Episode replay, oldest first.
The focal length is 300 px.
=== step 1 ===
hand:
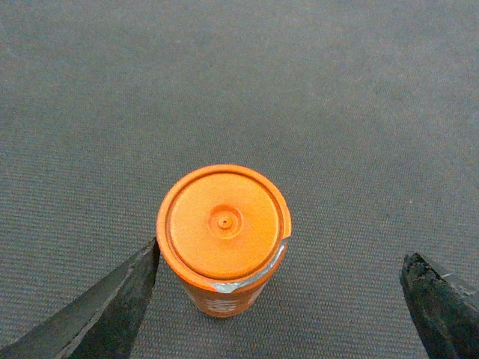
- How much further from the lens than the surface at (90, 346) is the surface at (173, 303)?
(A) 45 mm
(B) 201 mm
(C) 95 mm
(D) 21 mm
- C
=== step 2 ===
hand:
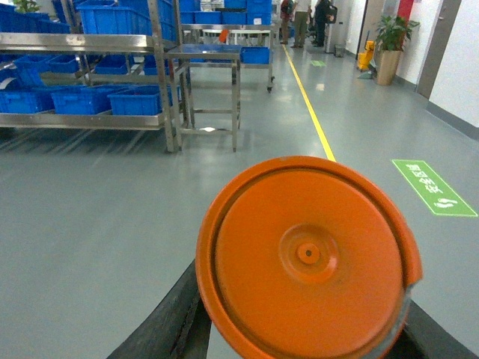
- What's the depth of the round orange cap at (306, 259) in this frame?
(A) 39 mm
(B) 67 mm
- B
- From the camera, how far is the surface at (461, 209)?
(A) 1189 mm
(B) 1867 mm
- B
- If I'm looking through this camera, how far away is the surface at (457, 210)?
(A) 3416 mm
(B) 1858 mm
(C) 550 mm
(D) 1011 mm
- B
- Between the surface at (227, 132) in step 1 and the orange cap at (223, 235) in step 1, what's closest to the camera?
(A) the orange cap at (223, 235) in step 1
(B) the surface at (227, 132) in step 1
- A
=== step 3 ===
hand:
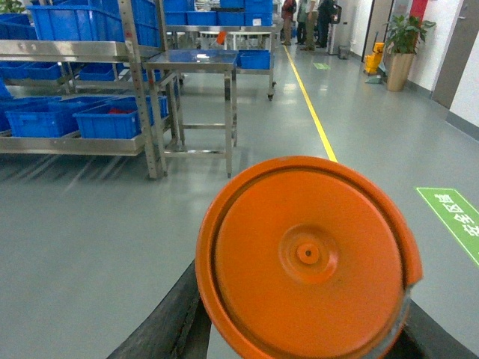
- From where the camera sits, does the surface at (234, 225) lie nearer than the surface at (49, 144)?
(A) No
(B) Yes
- B
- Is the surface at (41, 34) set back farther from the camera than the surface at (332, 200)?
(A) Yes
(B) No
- A
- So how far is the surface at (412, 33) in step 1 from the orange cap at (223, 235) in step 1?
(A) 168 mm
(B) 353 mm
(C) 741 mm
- B
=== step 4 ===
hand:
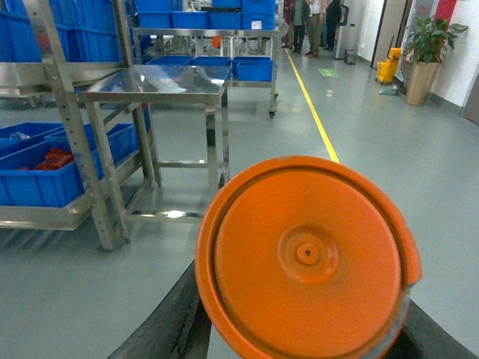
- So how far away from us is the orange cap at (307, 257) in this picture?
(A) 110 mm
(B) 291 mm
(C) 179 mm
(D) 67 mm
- D
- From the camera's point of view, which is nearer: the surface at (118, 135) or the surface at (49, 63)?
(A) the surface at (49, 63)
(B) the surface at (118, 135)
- A
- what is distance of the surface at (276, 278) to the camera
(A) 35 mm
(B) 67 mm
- B
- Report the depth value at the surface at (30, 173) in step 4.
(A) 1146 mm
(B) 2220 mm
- A
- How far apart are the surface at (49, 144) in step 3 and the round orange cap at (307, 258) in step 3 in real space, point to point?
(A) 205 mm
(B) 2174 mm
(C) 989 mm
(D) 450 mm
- B
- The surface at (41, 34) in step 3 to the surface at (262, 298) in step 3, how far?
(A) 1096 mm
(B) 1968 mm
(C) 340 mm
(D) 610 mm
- B
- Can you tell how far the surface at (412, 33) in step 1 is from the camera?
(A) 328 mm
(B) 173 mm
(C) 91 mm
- A
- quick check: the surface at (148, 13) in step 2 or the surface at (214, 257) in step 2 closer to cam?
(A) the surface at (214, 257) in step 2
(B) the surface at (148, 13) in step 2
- A
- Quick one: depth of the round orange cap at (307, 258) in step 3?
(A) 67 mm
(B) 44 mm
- A
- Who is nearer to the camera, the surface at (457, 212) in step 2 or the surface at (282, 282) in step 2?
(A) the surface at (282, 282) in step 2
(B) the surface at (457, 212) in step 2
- A
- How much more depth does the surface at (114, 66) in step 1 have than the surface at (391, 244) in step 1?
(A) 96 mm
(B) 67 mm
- B
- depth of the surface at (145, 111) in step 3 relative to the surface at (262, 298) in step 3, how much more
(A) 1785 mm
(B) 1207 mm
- A
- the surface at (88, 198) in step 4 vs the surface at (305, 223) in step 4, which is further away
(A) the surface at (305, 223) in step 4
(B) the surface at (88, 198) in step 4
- B
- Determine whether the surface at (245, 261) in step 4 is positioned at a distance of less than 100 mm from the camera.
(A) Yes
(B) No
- A
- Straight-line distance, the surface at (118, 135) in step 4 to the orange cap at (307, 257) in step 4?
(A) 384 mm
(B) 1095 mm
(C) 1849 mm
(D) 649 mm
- C
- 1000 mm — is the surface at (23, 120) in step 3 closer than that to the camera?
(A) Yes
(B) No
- B
